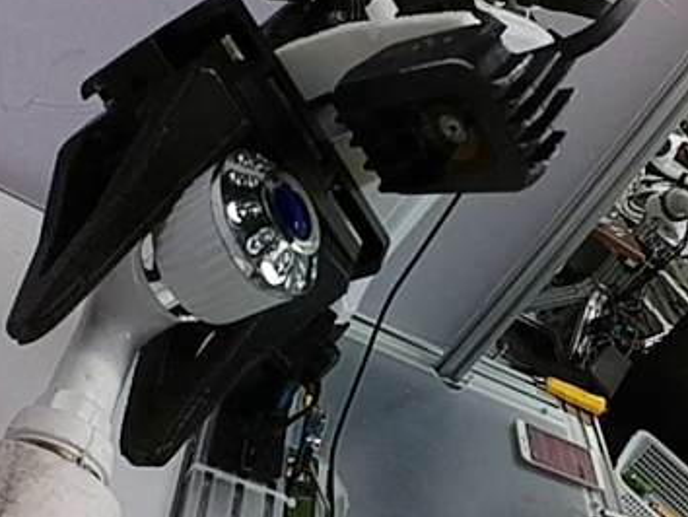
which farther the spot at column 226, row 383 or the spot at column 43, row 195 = spot at column 43, row 195
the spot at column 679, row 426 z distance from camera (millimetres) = 1459
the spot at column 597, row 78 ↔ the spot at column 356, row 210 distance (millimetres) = 535
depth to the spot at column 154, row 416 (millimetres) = 160
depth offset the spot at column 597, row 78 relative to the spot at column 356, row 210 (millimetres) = 434
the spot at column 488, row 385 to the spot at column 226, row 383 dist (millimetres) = 771
